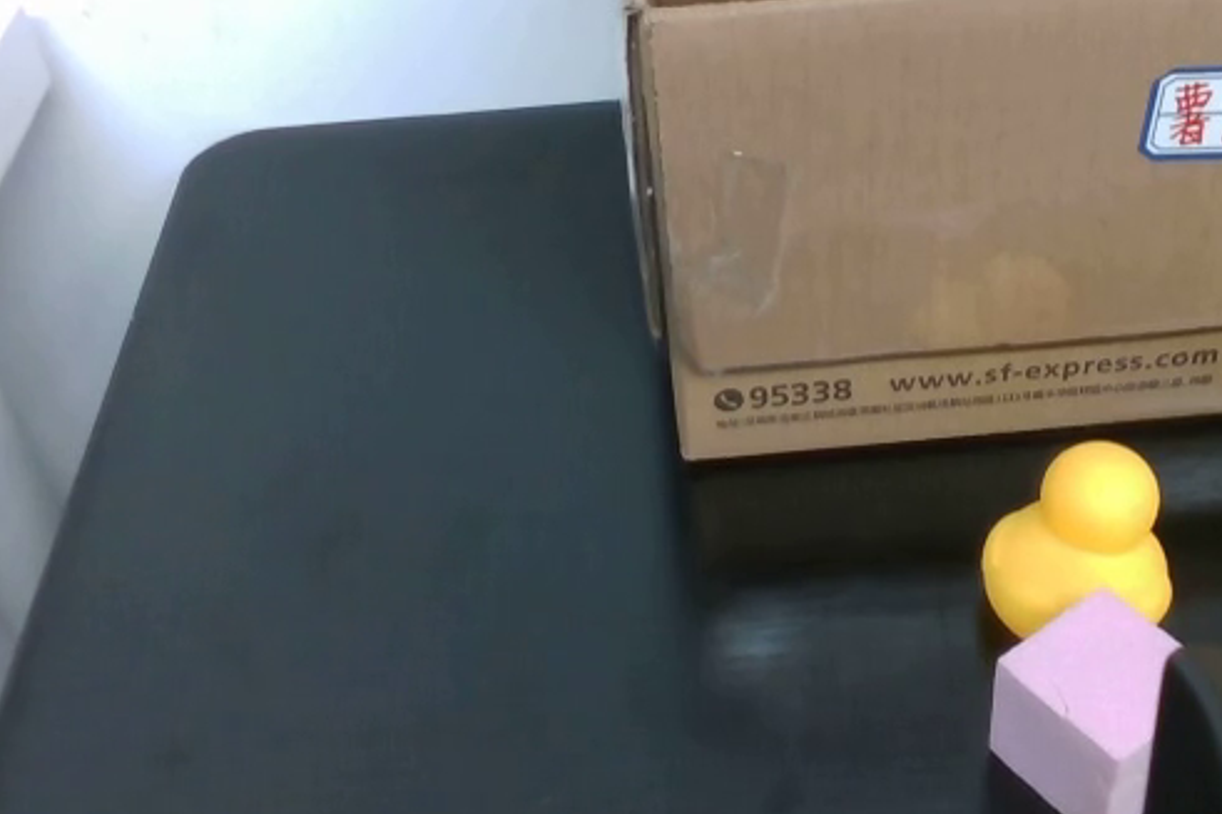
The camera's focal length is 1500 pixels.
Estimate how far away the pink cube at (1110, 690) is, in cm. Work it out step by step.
Actual span ≈ 4.8 cm
Opposite edges: (1030, 783), (1161, 633)
Apparent span = √((1161 - 1030)² + (783 - 633)²) = 199 px
Distance from the camera = focal length × actual span / apparent span = 1500 × 4.8 / 199 = 36.2 cm
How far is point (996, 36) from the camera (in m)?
0.350
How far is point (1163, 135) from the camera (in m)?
0.372
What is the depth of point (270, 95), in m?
0.627
